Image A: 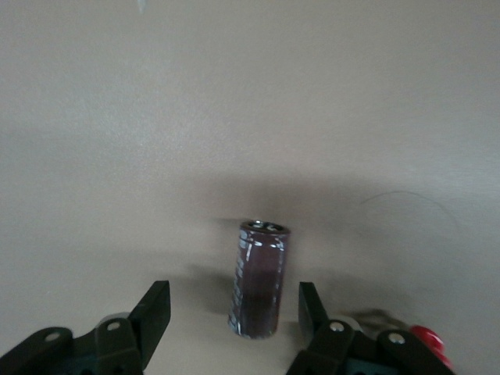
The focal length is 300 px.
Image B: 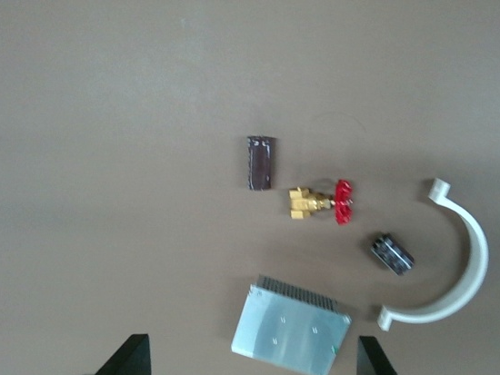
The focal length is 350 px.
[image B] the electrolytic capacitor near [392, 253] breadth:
2.8 cm
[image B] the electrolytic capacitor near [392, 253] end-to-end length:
5.4 cm
